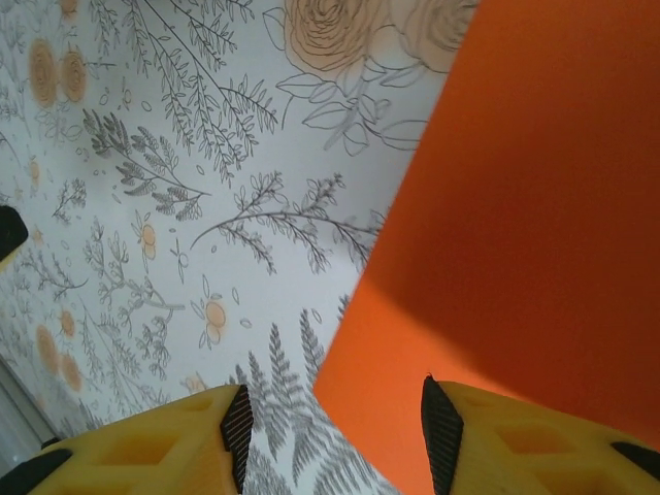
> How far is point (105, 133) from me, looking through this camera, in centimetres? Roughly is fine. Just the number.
21
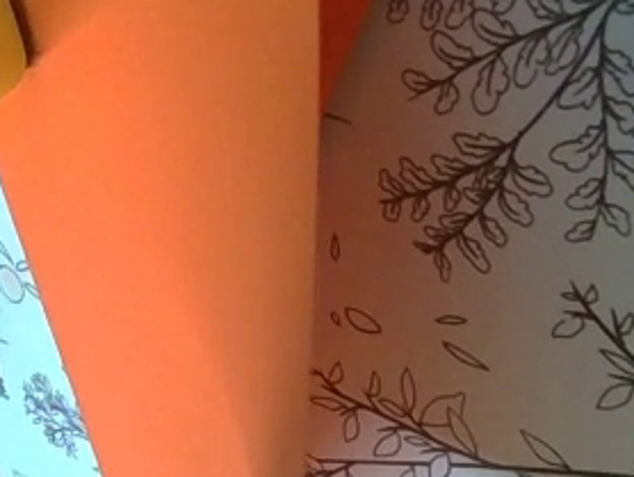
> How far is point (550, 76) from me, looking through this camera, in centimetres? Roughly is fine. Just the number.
9
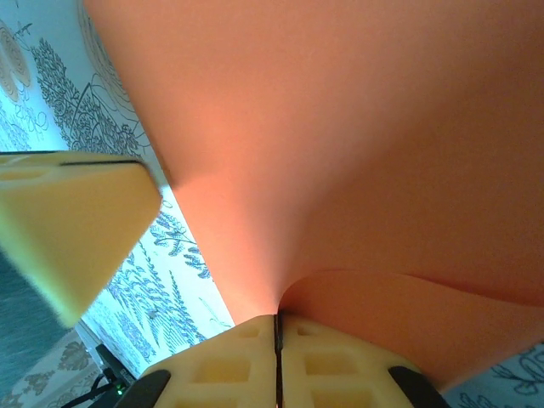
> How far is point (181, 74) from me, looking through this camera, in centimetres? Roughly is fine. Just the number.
8
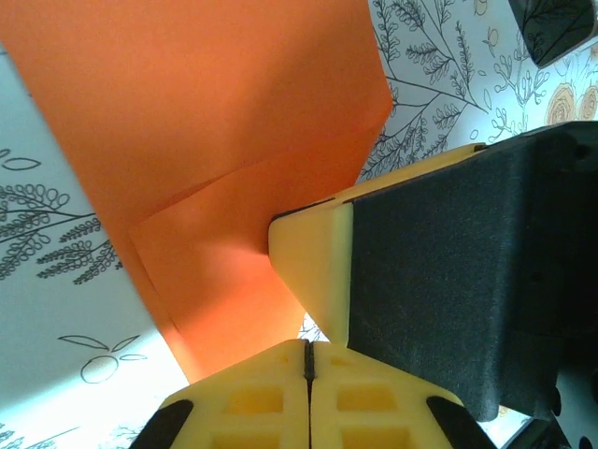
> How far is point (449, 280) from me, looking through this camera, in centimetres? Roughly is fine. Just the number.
7
